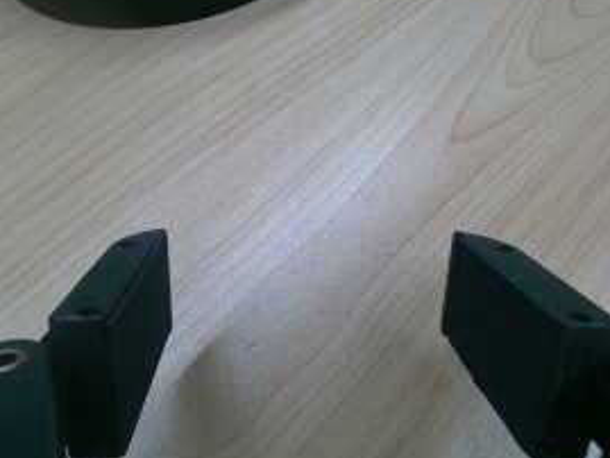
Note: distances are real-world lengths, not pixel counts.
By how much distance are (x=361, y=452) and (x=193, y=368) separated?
4.1 centimetres

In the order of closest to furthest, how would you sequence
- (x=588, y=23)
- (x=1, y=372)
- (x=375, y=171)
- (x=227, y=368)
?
(x=1, y=372) < (x=227, y=368) < (x=375, y=171) < (x=588, y=23)

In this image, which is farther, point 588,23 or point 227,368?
point 588,23

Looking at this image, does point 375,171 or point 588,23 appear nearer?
point 375,171

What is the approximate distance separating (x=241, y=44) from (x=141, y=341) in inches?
4.96

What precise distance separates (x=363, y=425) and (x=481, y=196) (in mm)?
69

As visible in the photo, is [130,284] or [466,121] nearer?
[130,284]

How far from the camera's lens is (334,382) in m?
0.110

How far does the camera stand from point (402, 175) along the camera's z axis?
0.463 ft

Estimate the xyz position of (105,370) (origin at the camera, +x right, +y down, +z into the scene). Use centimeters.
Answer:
(-2.8, 2.0, 6.6)

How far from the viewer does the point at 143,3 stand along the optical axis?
0.171 metres

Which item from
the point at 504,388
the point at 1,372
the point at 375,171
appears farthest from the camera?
the point at 375,171

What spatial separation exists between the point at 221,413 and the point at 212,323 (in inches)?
0.85

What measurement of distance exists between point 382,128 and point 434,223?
36 millimetres

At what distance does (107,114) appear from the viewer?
15.5cm

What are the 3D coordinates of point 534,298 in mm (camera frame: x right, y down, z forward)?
(33, 10, 74)

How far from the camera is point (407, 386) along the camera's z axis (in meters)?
0.110

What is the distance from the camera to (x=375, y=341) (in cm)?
11.5

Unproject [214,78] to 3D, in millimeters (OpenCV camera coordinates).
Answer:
(-31, -51, 164)

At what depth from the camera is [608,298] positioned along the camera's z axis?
0.122 meters

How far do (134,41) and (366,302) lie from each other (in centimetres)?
12.7

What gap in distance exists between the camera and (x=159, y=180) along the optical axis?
0.461 ft

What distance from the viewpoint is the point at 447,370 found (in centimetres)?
11.2
